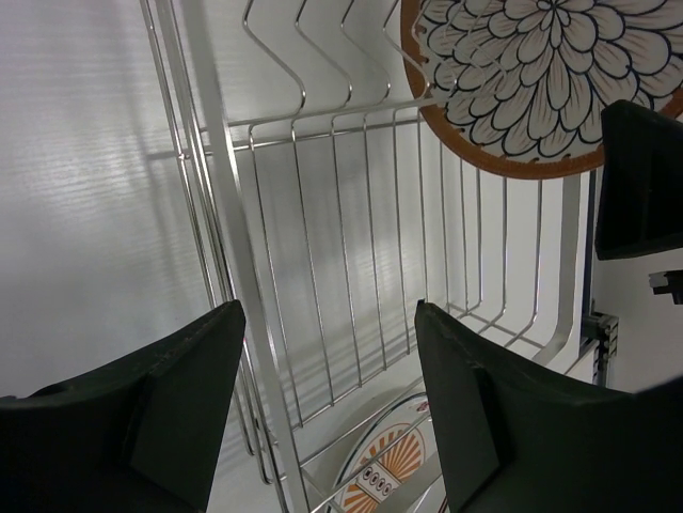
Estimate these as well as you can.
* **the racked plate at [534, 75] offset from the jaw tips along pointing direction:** 17.0 centimeters.
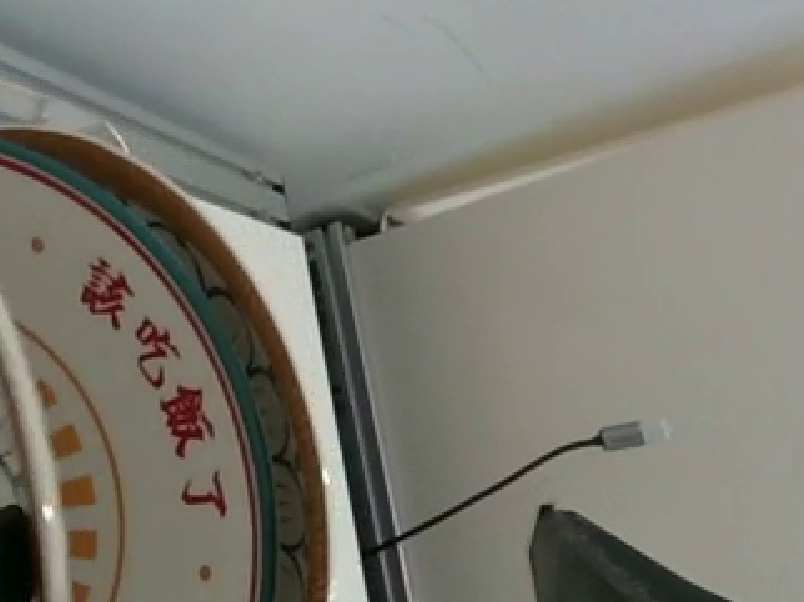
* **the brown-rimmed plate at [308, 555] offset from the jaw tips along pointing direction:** 3.0 centimeters.
